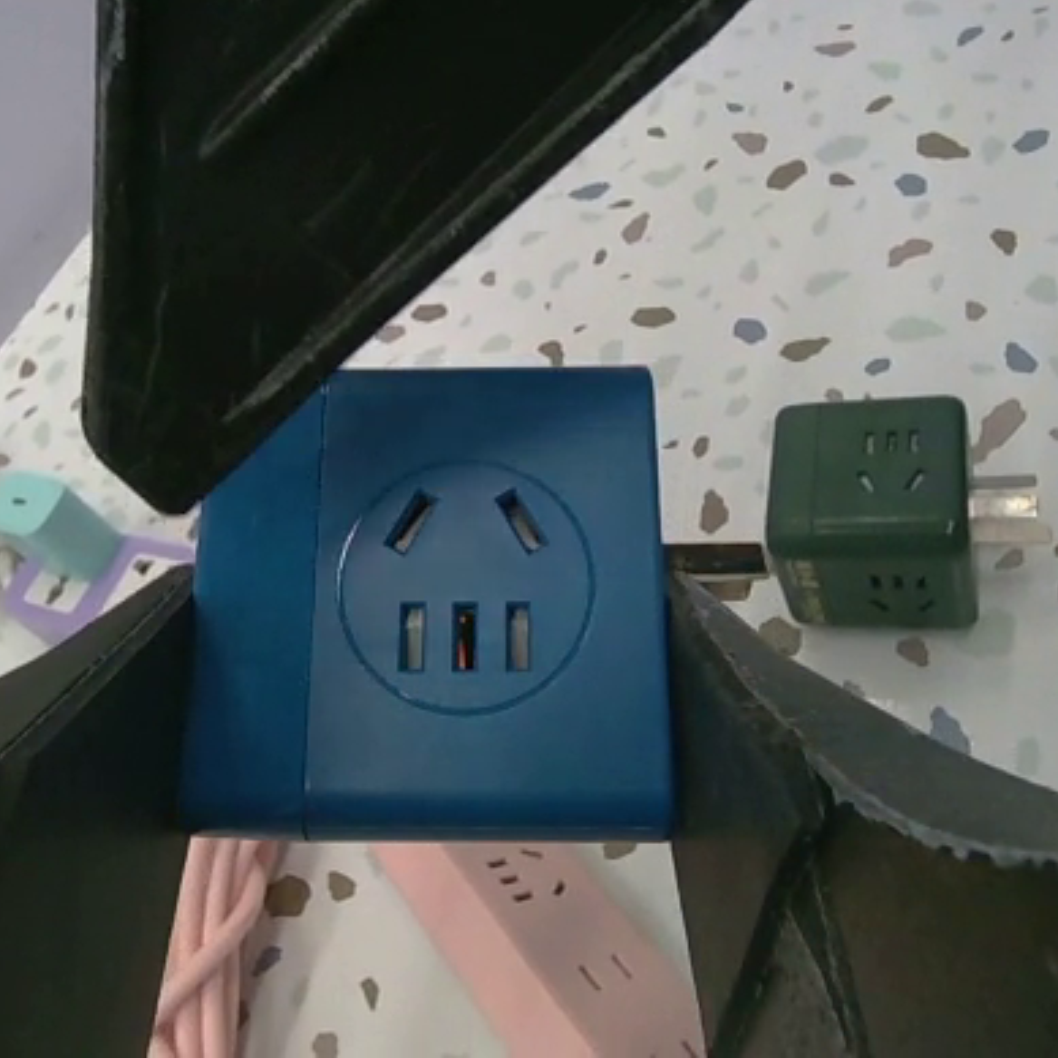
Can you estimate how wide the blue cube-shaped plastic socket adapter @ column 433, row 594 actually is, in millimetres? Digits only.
56

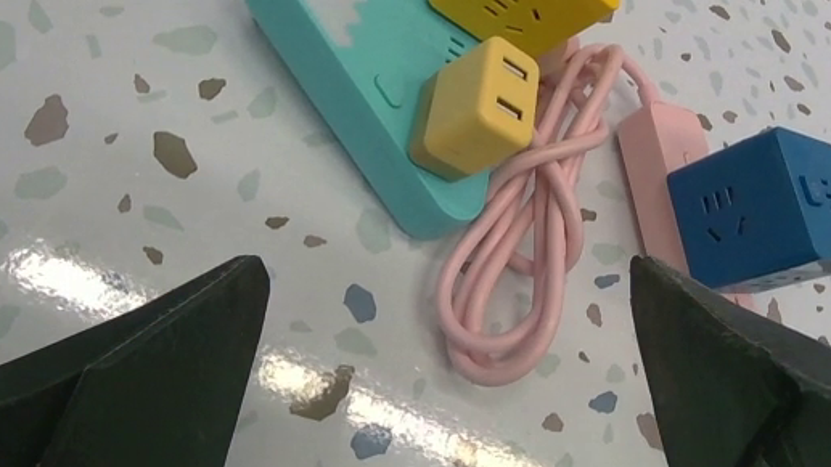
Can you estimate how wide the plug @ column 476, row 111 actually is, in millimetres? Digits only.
55

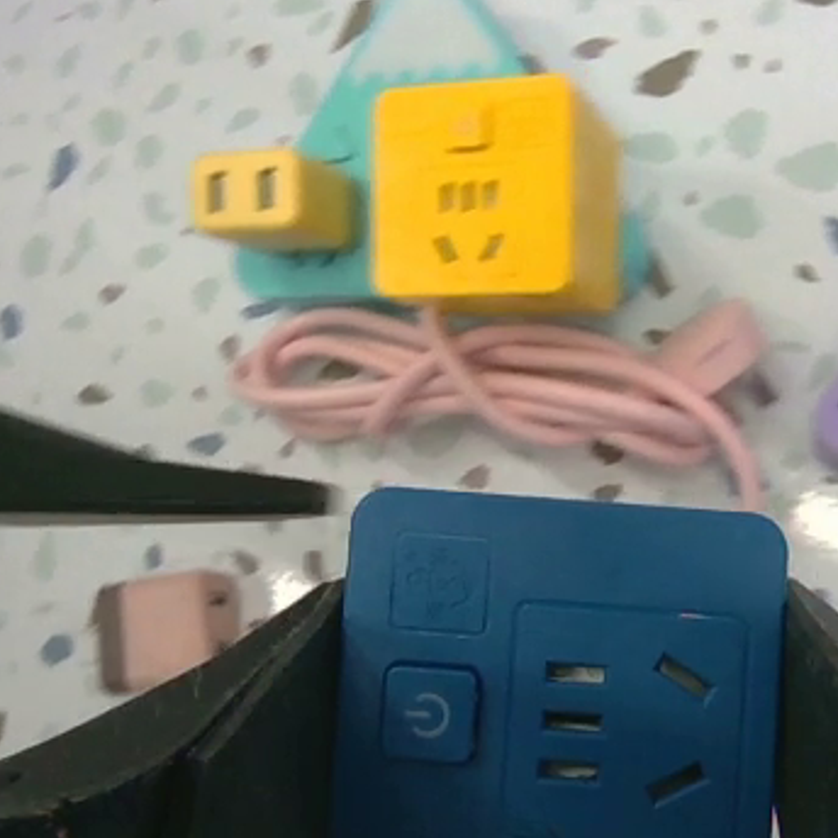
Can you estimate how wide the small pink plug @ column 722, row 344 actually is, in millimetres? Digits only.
30

